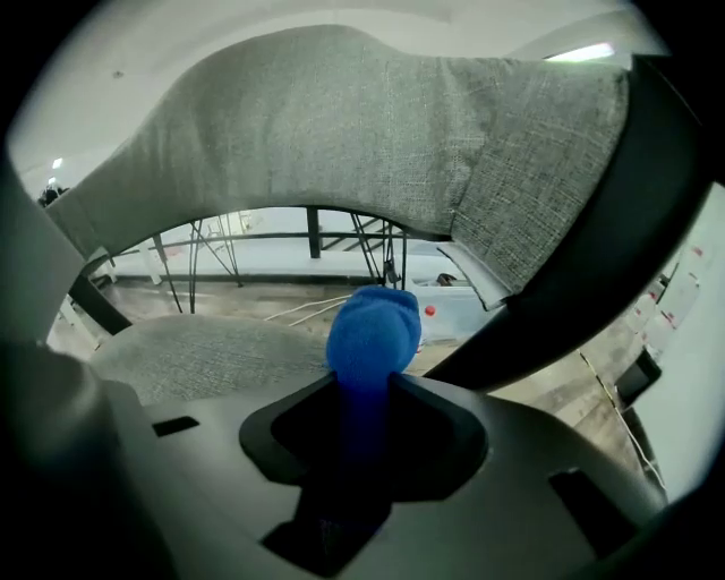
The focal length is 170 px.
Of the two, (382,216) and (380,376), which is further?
(382,216)

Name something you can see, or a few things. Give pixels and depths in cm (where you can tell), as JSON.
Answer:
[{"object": "cloth", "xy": [374, 329], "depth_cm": 11.1}, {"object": "seat", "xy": [193, 354]}]

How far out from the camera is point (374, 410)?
84mm

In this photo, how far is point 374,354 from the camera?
3.89 inches

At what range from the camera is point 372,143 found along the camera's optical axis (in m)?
0.110

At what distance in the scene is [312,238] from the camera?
0.925 meters

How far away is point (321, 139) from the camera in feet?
0.416

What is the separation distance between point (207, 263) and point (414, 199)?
4.704 feet

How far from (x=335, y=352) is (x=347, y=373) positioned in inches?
0.61

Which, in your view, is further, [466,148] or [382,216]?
[382,216]

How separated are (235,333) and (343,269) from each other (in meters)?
0.813

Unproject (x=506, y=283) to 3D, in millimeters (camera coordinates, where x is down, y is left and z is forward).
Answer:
(-2, -65, 65)

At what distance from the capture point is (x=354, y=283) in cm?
94.0

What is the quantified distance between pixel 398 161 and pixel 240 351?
19.0 cm

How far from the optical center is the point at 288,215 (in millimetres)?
945

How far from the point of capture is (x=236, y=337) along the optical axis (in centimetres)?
13.4

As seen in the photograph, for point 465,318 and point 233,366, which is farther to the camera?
point 465,318

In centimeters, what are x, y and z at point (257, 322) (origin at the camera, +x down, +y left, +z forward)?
(3.5, 11.0, 16.1)
